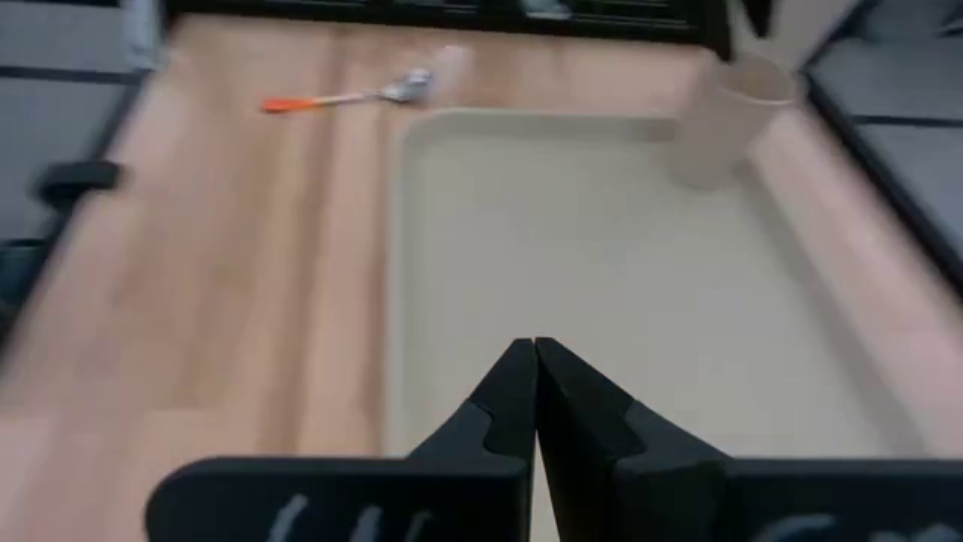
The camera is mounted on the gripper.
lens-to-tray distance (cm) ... 39.4
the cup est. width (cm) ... 6.3
